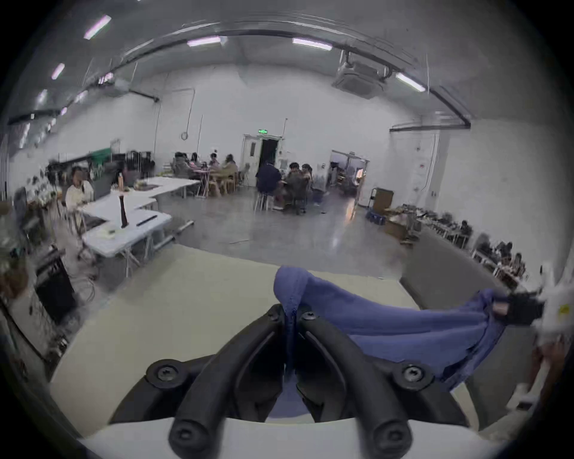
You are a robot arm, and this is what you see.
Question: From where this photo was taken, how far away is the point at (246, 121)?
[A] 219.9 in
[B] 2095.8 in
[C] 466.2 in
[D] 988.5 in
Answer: [A]

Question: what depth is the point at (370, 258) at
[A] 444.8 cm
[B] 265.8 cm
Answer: [B]

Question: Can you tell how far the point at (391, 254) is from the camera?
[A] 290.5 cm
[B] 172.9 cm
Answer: [A]

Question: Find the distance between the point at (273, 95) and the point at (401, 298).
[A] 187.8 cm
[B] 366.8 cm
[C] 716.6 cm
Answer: [C]

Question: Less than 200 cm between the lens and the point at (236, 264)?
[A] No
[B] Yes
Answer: [B]

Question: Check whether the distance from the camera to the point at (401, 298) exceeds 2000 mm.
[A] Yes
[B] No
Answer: [B]

